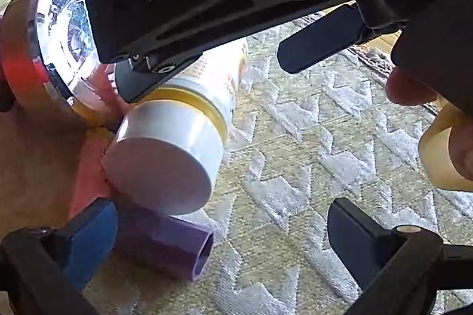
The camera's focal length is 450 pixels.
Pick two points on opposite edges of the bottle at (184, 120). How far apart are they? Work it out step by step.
True size ≈ 3.9 cm
Edge pixels: (133, 106), (227, 133)
Size in pixels = sqrt((227 - 133)^2 + (133 - 106)^2) = 98 px
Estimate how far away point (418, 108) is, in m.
0.264
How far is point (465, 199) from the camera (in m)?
0.206
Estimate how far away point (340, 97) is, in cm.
26.4
